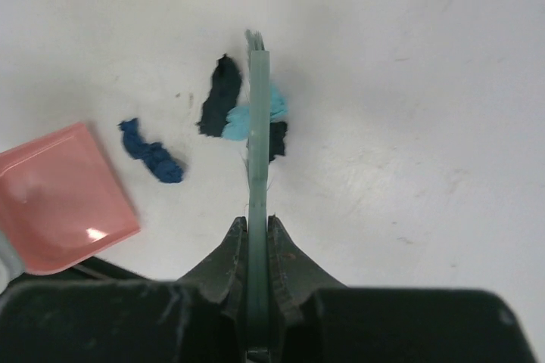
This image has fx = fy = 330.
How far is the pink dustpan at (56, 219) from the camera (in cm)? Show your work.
Real size ≈ 15.9 cm
Edge pixels: (19, 147), (78, 262)
Apparent size = √((78 - 19)² + (262 - 147)²) = 129 px
Depth = focal length × real size / apparent size = 330 × 15.9 / 129 = 40.7 cm
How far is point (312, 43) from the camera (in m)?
0.35
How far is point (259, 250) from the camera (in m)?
0.11
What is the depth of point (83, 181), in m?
0.41
